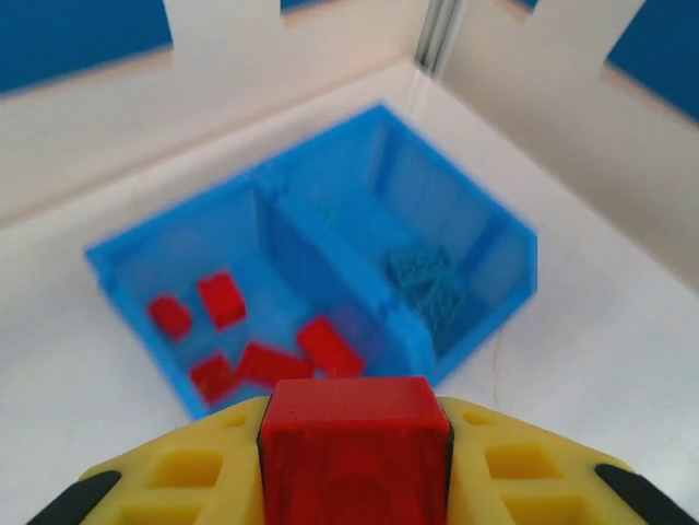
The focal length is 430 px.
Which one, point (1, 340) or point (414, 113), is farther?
point (414, 113)

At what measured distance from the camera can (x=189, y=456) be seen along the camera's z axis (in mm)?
69

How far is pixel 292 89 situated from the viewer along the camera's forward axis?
1.847ft

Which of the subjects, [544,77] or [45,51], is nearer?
[45,51]

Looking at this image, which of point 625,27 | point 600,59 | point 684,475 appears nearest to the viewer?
point 684,475

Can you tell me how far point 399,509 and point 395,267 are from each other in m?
0.380

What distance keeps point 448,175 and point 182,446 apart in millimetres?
374

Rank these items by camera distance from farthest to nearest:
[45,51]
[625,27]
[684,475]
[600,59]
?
1. [600,59]
2. [625,27]
3. [684,475]
4. [45,51]

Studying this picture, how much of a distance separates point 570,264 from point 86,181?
1.826 ft

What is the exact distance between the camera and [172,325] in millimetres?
374

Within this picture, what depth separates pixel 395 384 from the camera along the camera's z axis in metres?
0.085

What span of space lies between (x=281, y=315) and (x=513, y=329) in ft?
0.790

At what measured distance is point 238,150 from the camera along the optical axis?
1.730 feet

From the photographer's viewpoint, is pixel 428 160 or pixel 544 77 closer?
pixel 428 160

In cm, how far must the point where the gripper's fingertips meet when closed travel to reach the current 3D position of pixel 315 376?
30.1

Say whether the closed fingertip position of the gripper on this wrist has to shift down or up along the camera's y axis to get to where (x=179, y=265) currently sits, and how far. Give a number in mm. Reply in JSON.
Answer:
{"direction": "up", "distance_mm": 32}

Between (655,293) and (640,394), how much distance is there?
13.4 centimetres

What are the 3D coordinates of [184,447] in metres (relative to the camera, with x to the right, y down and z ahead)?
(-0.027, 0.030, 0.069)

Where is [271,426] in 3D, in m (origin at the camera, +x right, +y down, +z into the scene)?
(-0.013, 0.027, 0.071)

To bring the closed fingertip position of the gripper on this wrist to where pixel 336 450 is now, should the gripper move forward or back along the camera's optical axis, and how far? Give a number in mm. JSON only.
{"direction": "back", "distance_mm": 22}

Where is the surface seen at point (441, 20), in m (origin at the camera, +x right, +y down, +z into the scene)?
(0.134, -0.354, 0.625)

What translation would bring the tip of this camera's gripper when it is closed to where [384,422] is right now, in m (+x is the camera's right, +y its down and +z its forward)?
(0.004, -0.008, -0.022)

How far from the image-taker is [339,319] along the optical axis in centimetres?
38.0

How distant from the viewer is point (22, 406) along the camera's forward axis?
35.2cm

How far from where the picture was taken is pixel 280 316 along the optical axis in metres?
0.418

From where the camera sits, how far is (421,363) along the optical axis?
320mm

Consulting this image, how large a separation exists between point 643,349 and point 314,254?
37.3 cm
